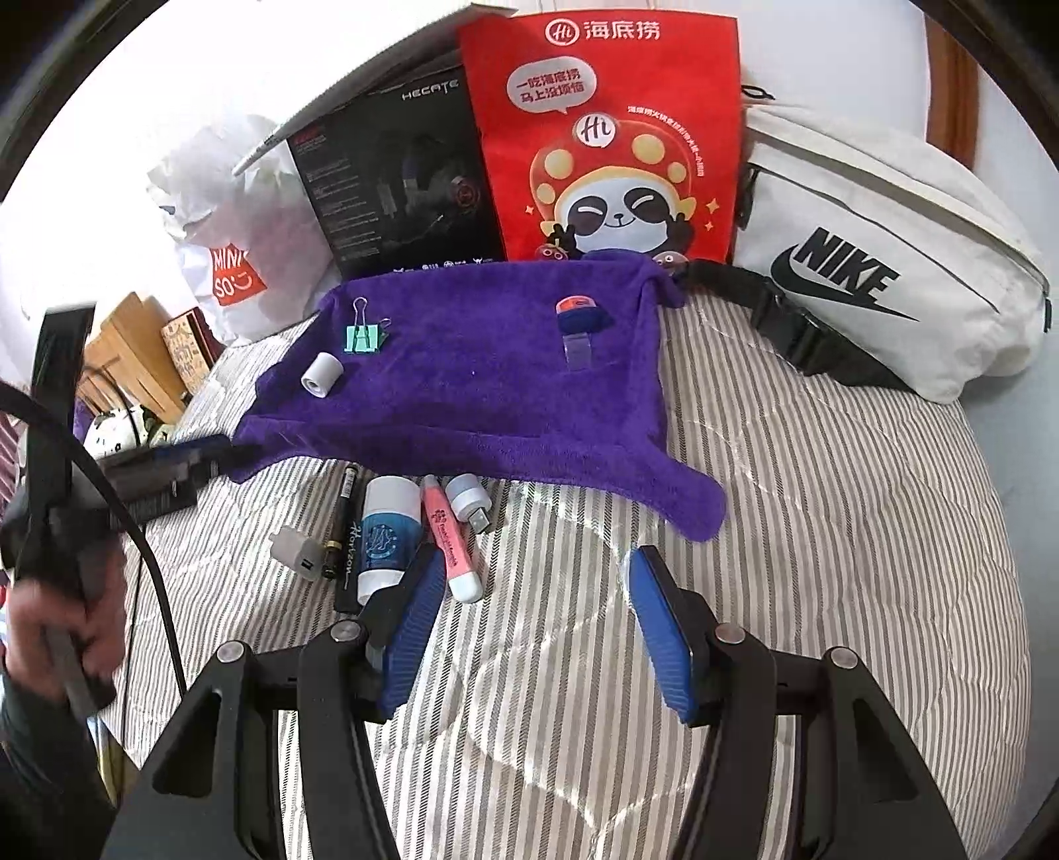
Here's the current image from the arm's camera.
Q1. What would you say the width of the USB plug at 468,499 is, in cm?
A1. 2.4 cm.

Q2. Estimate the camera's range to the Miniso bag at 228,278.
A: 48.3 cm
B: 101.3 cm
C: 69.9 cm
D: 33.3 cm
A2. D

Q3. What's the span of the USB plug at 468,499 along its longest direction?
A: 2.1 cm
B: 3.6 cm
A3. B

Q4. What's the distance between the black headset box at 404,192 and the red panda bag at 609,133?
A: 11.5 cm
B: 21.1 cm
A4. B

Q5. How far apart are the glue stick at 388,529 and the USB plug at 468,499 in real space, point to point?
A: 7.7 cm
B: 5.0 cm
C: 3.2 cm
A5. B

